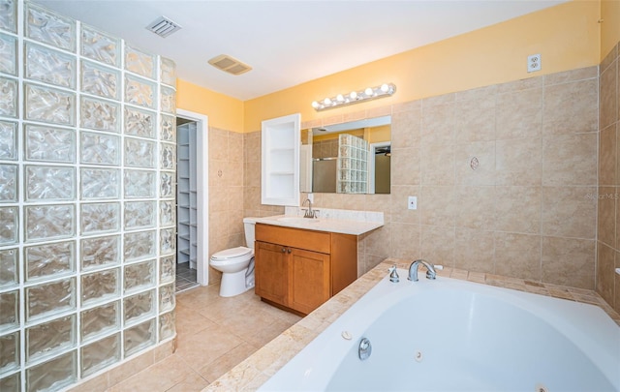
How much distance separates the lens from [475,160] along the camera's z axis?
1.77m

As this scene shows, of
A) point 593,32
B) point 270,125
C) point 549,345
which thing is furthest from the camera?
point 270,125

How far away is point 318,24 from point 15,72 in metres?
1.66

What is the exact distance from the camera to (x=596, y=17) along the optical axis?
56.6 inches

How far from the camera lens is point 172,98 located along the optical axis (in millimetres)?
1679

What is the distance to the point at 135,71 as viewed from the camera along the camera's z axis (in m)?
1.50

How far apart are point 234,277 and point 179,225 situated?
1.65 m

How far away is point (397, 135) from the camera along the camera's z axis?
82.9 inches

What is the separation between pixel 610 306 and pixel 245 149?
3340mm

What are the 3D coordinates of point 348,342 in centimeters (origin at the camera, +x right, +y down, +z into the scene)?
(16, 60, 101)

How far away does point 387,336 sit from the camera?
4.09ft

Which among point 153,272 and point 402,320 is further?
point 153,272

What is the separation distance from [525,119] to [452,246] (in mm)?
970

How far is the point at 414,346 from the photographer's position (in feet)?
4.57

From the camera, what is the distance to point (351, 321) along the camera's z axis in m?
1.15

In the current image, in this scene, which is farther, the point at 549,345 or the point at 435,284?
the point at 435,284

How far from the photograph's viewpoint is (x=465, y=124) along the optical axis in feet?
5.92

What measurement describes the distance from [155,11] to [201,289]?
2.60 m

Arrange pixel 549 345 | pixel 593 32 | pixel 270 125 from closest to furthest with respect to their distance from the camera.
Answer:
1. pixel 549 345
2. pixel 593 32
3. pixel 270 125

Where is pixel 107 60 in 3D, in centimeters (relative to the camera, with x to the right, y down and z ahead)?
(-114, -76, 139)

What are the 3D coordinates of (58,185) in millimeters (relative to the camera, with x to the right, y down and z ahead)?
(-1273, -54, 1254)

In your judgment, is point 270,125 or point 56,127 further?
point 270,125

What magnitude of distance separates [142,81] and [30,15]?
0.48 meters
